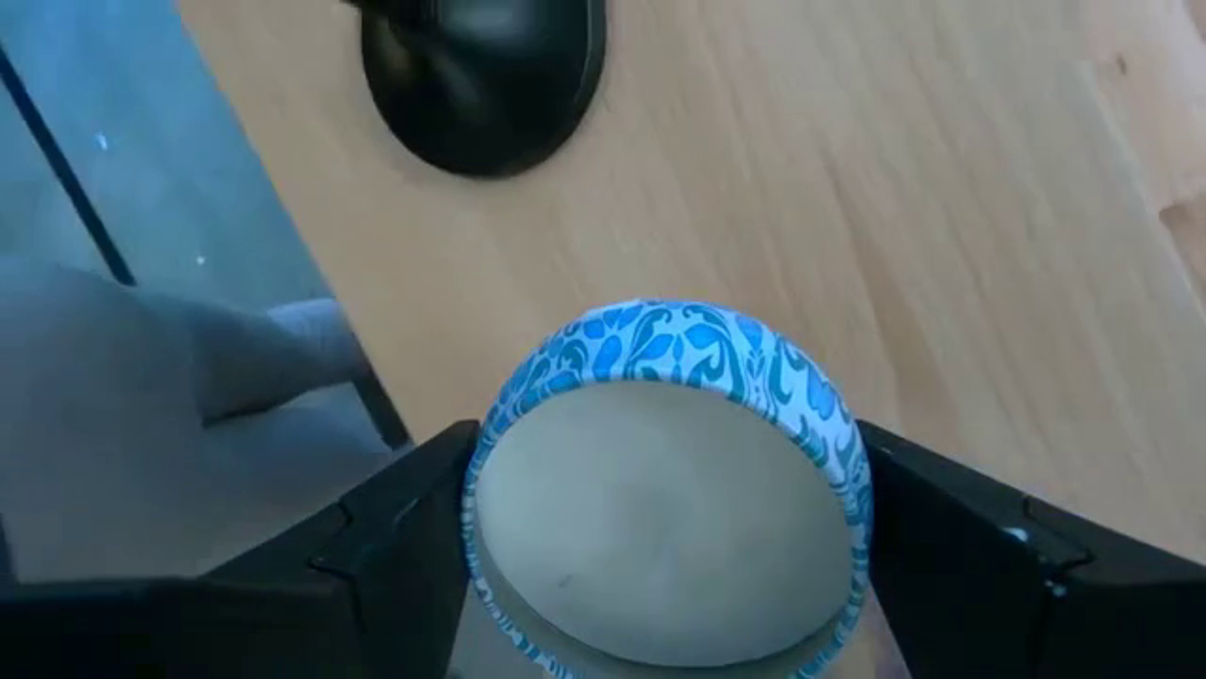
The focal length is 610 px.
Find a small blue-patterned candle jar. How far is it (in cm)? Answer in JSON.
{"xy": [668, 515], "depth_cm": 9.0}
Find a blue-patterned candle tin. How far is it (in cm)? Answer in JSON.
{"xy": [692, 346], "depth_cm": 7.8}
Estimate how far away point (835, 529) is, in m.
0.083
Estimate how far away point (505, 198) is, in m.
0.165
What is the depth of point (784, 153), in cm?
13.8
